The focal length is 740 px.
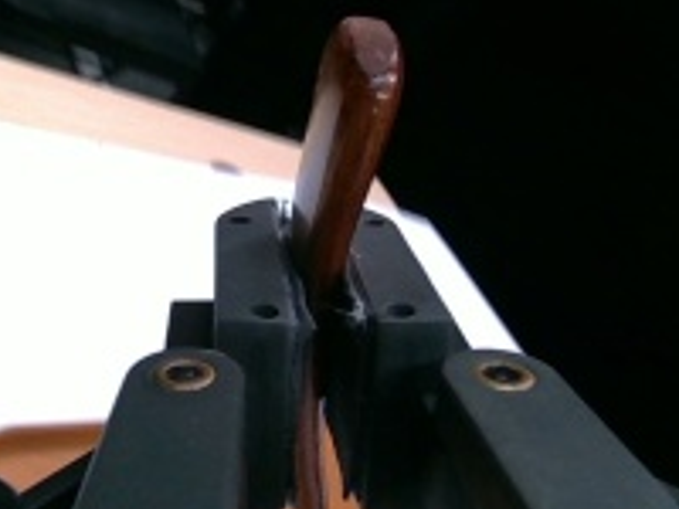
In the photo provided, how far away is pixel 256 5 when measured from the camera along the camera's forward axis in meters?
1.477

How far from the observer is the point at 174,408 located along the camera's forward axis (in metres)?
0.067

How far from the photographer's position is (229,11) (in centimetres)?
151.5

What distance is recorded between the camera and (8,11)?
1.012m

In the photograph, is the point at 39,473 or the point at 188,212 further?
the point at 188,212

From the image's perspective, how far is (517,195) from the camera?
4.723 ft

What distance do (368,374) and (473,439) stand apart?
1.7cm

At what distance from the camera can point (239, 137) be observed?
636 millimetres

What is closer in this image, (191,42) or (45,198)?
(45,198)

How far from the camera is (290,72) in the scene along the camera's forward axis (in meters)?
1.471

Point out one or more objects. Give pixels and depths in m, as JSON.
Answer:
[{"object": "handle", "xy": [347, 134], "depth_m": 0.081}]

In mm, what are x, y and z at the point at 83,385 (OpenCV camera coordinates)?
(-116, 59, 320)

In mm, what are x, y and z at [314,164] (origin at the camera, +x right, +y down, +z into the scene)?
(-3, -11, 90)

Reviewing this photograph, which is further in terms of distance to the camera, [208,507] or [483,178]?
[483,178]

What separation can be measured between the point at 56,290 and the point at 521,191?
3.929ft

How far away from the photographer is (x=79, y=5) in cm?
107.8

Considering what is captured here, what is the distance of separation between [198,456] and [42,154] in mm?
393
